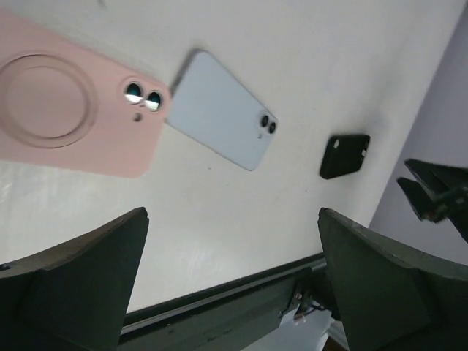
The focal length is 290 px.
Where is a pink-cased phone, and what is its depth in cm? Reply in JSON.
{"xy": [78, 111], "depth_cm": 19.6}
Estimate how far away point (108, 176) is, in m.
0.23
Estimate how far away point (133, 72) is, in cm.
21.0
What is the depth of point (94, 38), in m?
0.19
